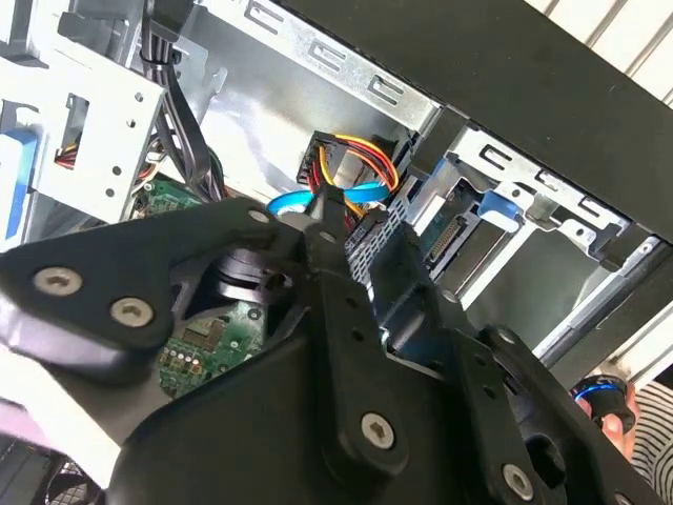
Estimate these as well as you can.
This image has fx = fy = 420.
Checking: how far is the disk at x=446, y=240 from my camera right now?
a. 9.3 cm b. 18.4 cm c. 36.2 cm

b

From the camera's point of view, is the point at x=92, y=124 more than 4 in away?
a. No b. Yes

b

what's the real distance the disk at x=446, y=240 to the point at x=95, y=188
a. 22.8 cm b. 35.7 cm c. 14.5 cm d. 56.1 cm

c

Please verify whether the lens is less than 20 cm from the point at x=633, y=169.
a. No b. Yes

b

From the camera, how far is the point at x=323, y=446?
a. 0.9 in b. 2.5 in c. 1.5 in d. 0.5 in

b

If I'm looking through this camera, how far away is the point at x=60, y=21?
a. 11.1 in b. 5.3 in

b

